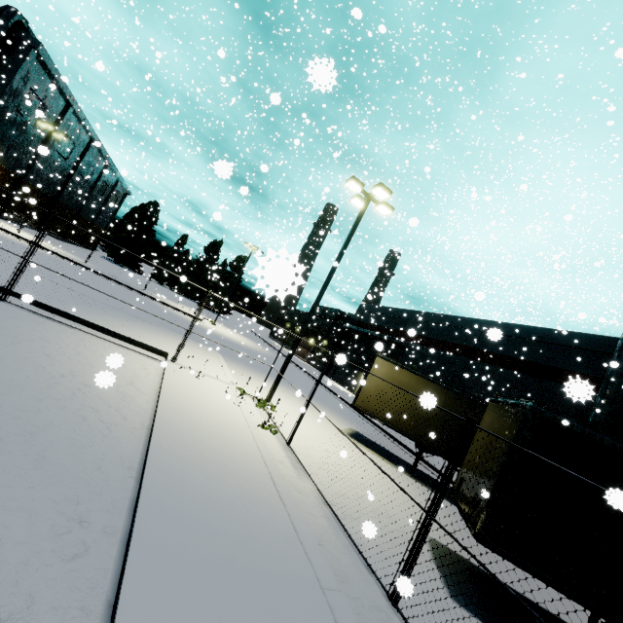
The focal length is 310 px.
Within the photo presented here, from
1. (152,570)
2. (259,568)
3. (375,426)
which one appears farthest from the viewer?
(375,426)

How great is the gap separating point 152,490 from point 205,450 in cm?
190

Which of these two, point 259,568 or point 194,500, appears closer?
point 259,568

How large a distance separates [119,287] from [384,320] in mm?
27639

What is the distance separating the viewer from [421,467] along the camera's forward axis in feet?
52.2

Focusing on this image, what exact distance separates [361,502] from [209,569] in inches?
206

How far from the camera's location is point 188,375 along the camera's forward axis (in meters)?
10.8

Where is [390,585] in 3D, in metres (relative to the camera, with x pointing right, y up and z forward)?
(1.25, -4.31, 4.90)

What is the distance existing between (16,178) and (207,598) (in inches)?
1897

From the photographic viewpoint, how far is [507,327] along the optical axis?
23.5 m

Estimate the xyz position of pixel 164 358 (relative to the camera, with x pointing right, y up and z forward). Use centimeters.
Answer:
(-570, -184, 1212)

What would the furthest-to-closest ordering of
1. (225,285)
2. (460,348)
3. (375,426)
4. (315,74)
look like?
(225,285), (460,348), (375,426), (315,74)

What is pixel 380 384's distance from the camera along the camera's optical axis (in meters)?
14.5

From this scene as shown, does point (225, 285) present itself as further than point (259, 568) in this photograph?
Yes

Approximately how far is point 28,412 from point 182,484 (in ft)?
9.05

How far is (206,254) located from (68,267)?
39.6 meters

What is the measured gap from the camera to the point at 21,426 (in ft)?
15.1

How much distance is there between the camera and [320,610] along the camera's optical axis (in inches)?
150

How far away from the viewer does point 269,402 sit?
41.9 feet

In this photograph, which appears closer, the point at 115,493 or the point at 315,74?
the point at 315,74

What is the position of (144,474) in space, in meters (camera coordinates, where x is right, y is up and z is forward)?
(-2.50, -2.44, 4.66)

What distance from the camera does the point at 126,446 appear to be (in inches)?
213

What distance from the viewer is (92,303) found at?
47.8 ft
